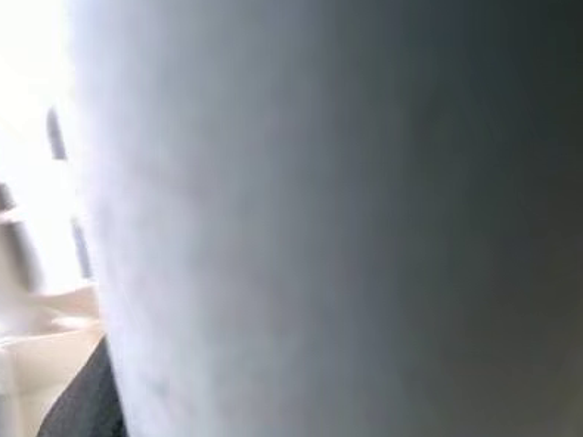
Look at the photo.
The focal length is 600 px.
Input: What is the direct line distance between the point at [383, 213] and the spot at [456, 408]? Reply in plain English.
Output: They're about 2.2 cm apart.
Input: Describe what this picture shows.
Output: A blurry, smooth grey surface fills most of the view, fading from light on the left to dark on the right, with a bright, out-of-focus background along the left edge.
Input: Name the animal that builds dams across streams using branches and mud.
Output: Beavers build dams across streams using branches and mud.
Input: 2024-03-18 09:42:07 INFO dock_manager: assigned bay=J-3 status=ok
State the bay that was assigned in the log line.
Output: The assigned bay was J-3.
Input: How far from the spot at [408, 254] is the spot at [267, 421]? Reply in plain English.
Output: Roughly 2.3 cm in a straight line.
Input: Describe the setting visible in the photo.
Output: The setting is too blurred to identify, but a bright white area and some beige shapes show at the left.
